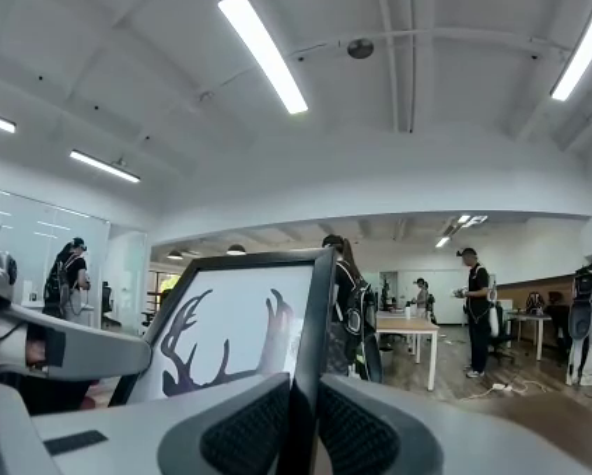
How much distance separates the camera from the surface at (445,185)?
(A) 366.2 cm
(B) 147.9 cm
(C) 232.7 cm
C
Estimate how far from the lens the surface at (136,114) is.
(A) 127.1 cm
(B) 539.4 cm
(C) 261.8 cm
C
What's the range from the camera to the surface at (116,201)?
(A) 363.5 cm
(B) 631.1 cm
A
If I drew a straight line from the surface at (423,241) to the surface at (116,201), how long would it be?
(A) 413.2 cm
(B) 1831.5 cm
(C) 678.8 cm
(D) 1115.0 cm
C
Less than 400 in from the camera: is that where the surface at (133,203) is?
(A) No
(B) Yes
B
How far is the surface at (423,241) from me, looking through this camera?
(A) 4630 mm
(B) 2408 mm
A
